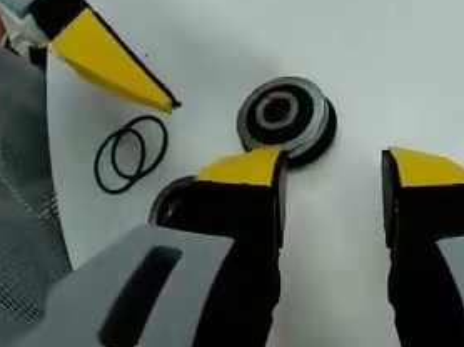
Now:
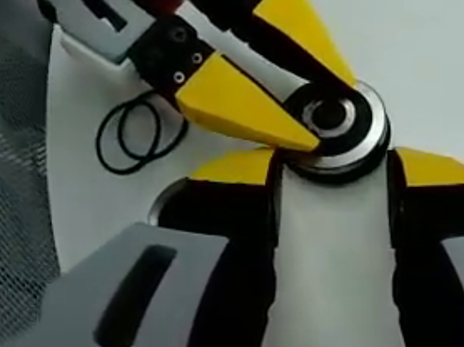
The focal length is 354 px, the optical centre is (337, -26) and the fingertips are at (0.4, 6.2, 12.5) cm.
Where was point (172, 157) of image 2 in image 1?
[158, 172]
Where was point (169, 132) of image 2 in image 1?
[152, 151]
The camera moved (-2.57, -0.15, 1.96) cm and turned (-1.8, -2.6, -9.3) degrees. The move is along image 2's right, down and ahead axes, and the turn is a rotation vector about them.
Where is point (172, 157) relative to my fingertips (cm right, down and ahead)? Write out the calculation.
Same point in image 1: (158, 172)
Lens distortion: too large to triangulate
Depth ≈ 13.3 cm
Right of the camera ≈ -7.5 cm
Down from the camera ≈ 8.3 cm
Offset = (right, down, depth) - fingertips = (-7.5, 8.3, 13.3) - (0.4, 6.2, 12.5) = (-7.9, 2.1, 0.8) cm
If I closed now, would that point be between the fingertips? no
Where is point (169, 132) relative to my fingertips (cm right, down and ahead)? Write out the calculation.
Same point in image 1: (152, 151)
Lens distortion: too large to triangulate
Depth ≈ 14.4 cm
Right of the camera ≈ -8.0 cm
Down from the camera ≈ 7.6 cm
Offset = (right, down, depth) - fingertips = (-8.0, 7.6, 14.4) - (0.4, 6.2, 12.5) = (-8.4, 1.4, 1.9) cm
If I closed now, would that point be between the fingertips? no
